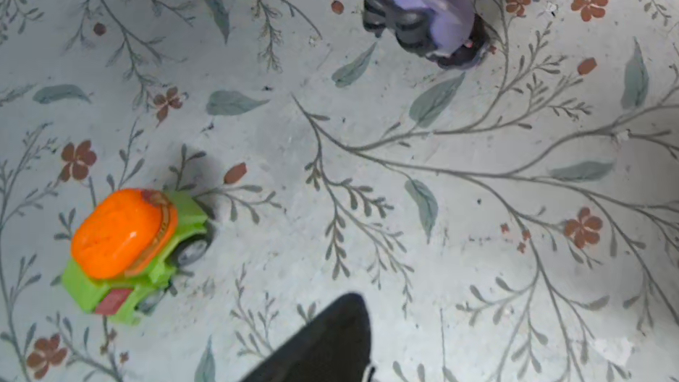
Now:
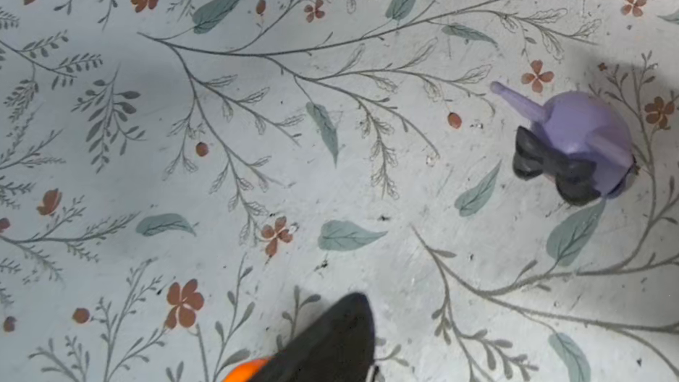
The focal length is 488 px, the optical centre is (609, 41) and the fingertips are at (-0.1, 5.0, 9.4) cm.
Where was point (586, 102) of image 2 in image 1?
out of view
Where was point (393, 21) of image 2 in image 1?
out of view
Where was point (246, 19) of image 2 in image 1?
out of view
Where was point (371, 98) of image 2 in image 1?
out of view
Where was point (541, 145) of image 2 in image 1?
[385, 2]
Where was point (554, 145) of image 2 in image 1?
[395, 1]
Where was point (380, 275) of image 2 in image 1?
[261, 135]
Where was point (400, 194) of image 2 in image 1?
[283, 69]
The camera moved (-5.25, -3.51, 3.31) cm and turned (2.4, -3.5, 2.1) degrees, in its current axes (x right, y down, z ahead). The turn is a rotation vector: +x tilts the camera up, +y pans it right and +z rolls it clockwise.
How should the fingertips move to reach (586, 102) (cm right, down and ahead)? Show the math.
In image 1: out of view, so can't triangulate
Estimated depth ≈ 16.8 cm
Right of the camera = (x − centre x) × depth ÷ focal length = (586 − 609) × 16.8 ÷ 488 = -0.8 cm
Down from the camera = (y − centre y) × depth ÷ focal length = (102 − 41) × 16.8 ÷ 488 = 2.1 cm
From the fingertips = (right, down, depth) − fingertips = (-0.8, 2.1, 16.8) − (-0.1, 5.0, 9.4) = (-0.7, -2.9, 7.4) cm
Between the fingers? no
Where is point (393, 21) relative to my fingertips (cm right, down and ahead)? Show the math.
In image 1: out of view, so can't triangulate
Estimated depth ≈ 24.6 cm
Right of the camera = (x − centre x) × depth ÷ focal length = (393 − 609) × 24.6 ÷ 488 = -10.9 cm
Down from the camera = (y − centre y) × depth ÷ focal length = (21 − 41) × 24.6 ÷ 488 = -1.0 cm
From the fingertips = (right, down, depth) − fingertips = (-10.9, -1.0, 24.6) − (-0.1, 5.0, 9.4) = (-10.8, -6.0, 15.2) cm
Between the fingers? no
